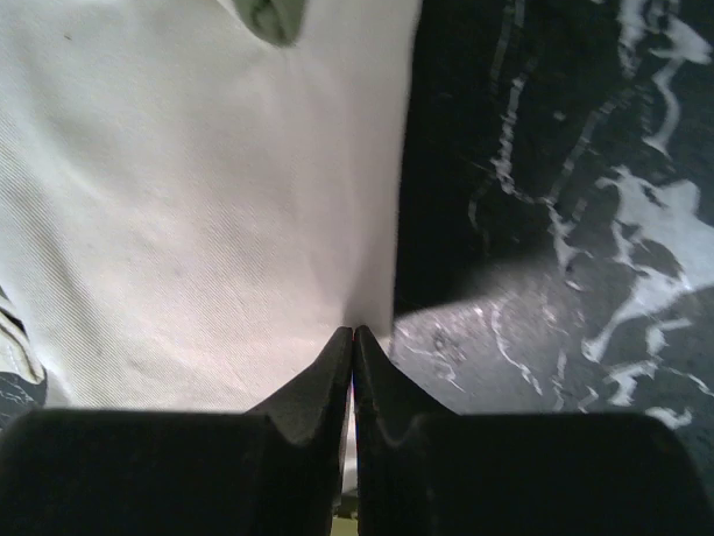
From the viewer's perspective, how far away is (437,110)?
11.1cm

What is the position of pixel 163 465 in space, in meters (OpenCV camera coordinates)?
(-0.013, 0.013, 0.031)

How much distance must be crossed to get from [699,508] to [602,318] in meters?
0.108

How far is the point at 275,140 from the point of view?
4.43 inches

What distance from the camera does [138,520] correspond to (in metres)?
0.029

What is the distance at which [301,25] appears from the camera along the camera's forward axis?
96 millimetres

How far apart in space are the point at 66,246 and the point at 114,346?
3.9 centimetres

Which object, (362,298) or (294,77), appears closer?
(294,77)

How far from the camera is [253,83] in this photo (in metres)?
0.106

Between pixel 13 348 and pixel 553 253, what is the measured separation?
0.221 m

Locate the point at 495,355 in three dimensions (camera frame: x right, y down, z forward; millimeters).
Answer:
(44, 28, 144)

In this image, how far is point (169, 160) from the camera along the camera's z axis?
11.8cm

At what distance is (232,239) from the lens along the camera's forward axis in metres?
0.131

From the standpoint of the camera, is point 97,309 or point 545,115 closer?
point 545,115

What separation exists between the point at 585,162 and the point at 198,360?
134 mm

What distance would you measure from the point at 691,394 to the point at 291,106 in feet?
0.452

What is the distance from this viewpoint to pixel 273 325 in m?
0.150

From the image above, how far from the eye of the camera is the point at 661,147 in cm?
10.1

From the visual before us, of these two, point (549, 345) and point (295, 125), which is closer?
point (295, 125)

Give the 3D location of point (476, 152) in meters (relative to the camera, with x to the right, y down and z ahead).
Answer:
(0.030, -0.029, 0.113)
